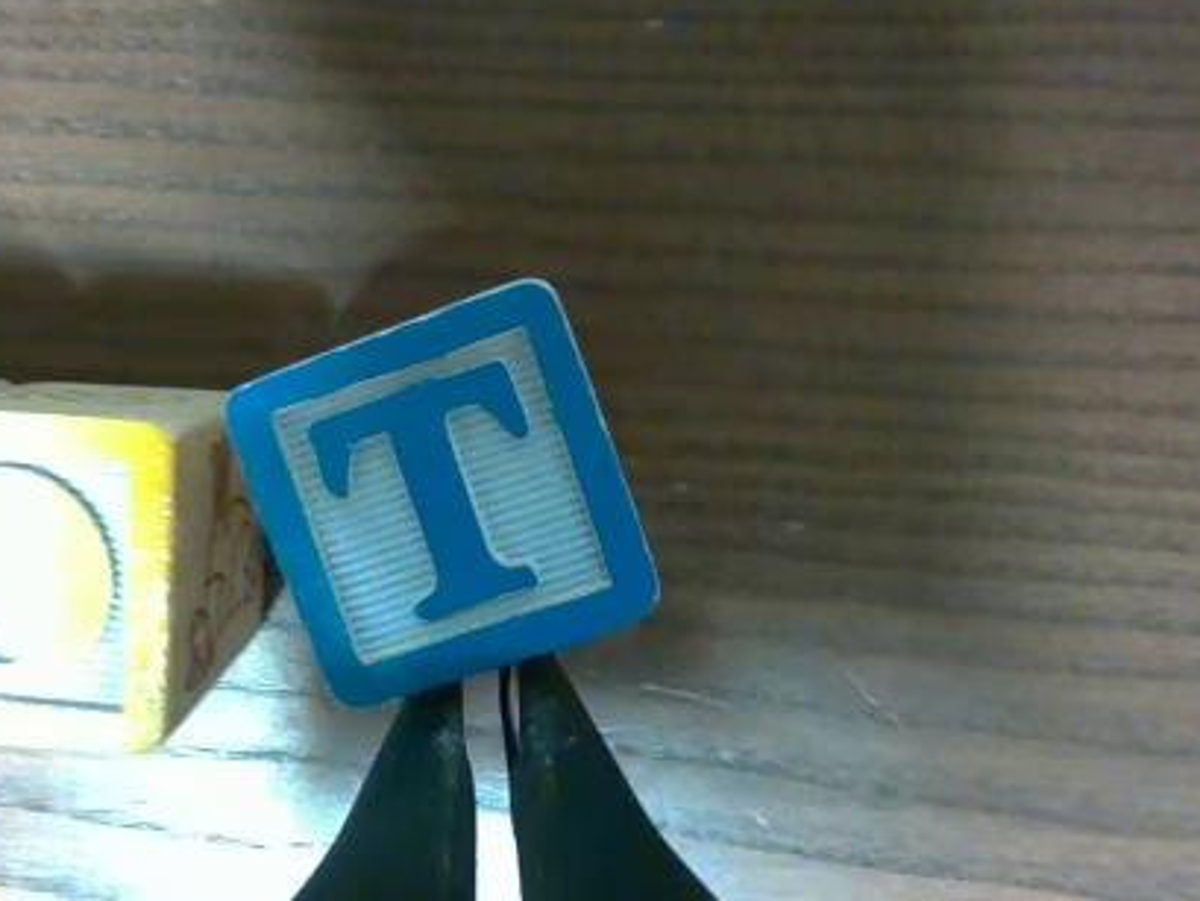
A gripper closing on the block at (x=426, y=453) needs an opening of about 2.9 centimetres.
